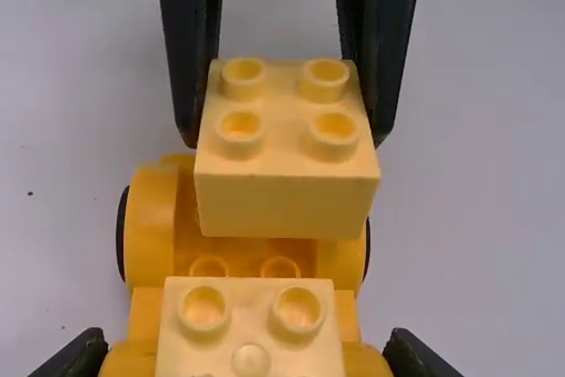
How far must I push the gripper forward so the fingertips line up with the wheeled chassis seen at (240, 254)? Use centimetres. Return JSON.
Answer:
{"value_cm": 1.9}
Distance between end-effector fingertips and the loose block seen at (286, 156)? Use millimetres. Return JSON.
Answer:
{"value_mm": 46}
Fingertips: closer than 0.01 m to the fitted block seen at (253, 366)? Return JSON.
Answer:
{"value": false}
